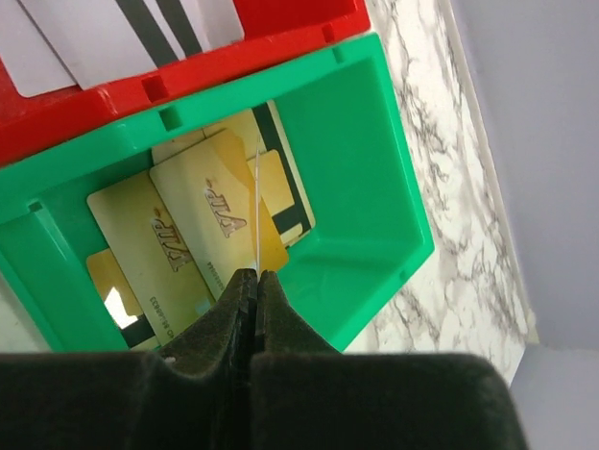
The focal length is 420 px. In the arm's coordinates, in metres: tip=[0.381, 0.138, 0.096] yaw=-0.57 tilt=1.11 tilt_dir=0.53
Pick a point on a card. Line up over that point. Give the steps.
Card: at (202, 179)
Going straight down, the gripper lands at: (165, 270)
Offset right in the picture ≈ 0.018 m
Offset up in the picture ≈ 0.046 m
Picture right, in the arm's axes = (cos(yaw), sin(yaw)) = (cos(-0.57), sin(-0.57)) = (0.842, -0.540)
Picture up, in the arm's axes = (-sin(yaw), cos(yaw)) = (0.540, 0.842)
Move = offset right × picture right + offset up × picture up = 0.018 × (0.842, -0.540) + 0.046 × (0.540, 0.842) = (0.040, 0.029) m
Target = tip + move = (0.381, 0.138) + (0.040, 0.029) = (0.421, 0.167) m
Length of the move = √(0.040² + 0.029²) = 0.049 m
Already lined up (within 0.02 m)? 0.049 ≥ 0.02, so no
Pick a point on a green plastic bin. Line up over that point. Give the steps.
Green plastic bin: at (366, 247)
Going straight down, the gripper lands at: (165, 270)
Offset right in the picture ≈ 0.109 m
Offset up in the picture ≈ 0.010 m
Picture right, in the arm's axes = (cos(yaw), sin(yaw)) = (cos(-0.57), sin(-0.57)) = (0.842, -0.540)
Picture up, in the arm's axes = (-sin(yaw), cos(yaw)) = (0.540, 0.842)
Move = offset right × picture right + offset up × picture up = 0.109 × (0.842, -0.540) + 0.010 × (0.540, 0.842) = (0.097, -0.050) m
Target = tip + move = (0.381, 0.138) + (0.097, -0.050) = (0.478, 0.088) m
Length of the move = √(0.097² + (-0.050)²) = 0.109 m
Already lined up (within 0.02 m)? 0.109 ≥ 0.02, so no
